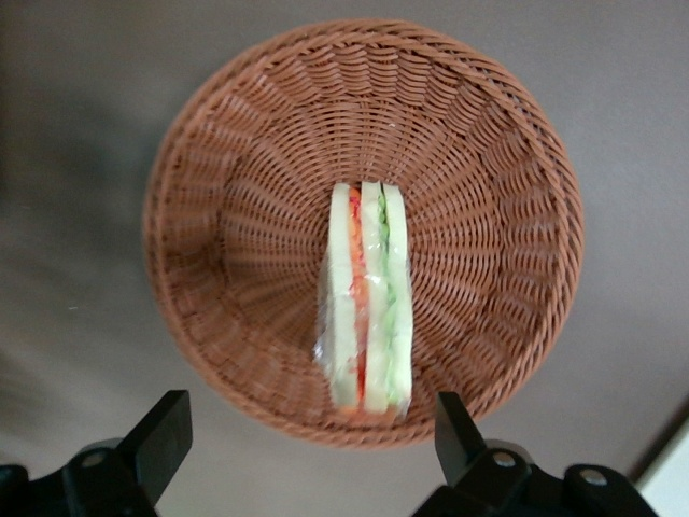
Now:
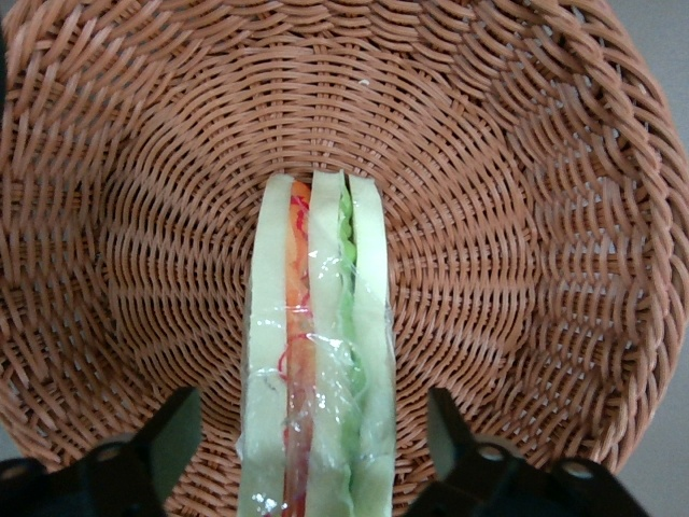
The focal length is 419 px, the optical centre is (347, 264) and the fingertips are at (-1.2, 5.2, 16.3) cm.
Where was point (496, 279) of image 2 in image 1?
[475, 248]
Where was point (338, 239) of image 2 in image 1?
[378, 222]
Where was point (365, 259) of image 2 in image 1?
[394, 234]
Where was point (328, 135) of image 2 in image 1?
[370, 158]
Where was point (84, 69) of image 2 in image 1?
[226, 122]
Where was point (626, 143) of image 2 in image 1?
[541, 168]
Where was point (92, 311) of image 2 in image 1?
[214, 270]
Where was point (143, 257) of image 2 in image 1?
[249, 235]
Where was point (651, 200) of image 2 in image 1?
[557, 201]
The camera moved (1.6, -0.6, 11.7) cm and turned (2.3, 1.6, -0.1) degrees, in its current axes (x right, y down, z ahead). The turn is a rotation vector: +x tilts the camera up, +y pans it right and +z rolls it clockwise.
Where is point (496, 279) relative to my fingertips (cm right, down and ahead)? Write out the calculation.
Match in image 1: (475, 248)
Lens distortion: small
With the camera's turn undone = (475, 248) rotated by (-2.3, -1.6, 0.1) degrees = (462, 265)
Parallax in x = 462 - 496 = -34 px
Pixels from centre = 462 - 347 = 115 px
Depth = (focal length · move right - pixels from centre · move ahead) / parallax = (419 · 1.6 - 115 · 11.7) / (-34) = (670.4 - 1345.5) / (-34) = -675.1 / (-34) = 19.9 cm
Right of the camera = (x - centre x) · depth / focal length = (496 - 347) · 19.9 / 419 = 7.1 cm
Down from the camera = (y - centre y) · depth / focal length = (279 - 264) · 19.9 / 419 = 0.7 cm
From the fingertips = (right, down, depth) - fingertips = (7.1, 0.7, 19.9) - (-1.2, 5.2, 16.3) = (8.3, -4.5, 3.6) cm
Would closing now pinch that exact spot? no
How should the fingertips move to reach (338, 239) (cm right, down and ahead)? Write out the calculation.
Match in image 1: (378, 222)
Lens distortion: small
With the camera's turn undone = (378, 222) rotated by (-2.3, -1.6, 0.1) degrees = (366, 239)
Parallax in x = 366 - 338 = 28 px
Pixels from centre = 366 - 347 = 19 px
Depth = (focal length · move right - pixels from centre · move ahead) / parallax = (419 · 1.6 - 19 · 11.7) / 28 = (670.4 - 222.3) / 28 = 448.1 / 28 = 16.0 cm
Right of the camera = (x - centre x) · depth / focal length = (338 - 347) · 16.0 / 419 = -0.3 cm
Down from the camera = (y - centre y) · depth / focal length = (239 - 264) · 16.0 / 419 = -1.0 cm
From the fingertips = (right, down, depth) - fingertips = (-0.3, -1.0, 16.0) - (-1.2, 5.2, 16.3) = (0.9, -6.2, -0.3) cm
Would closing now pinch that exact spot? no
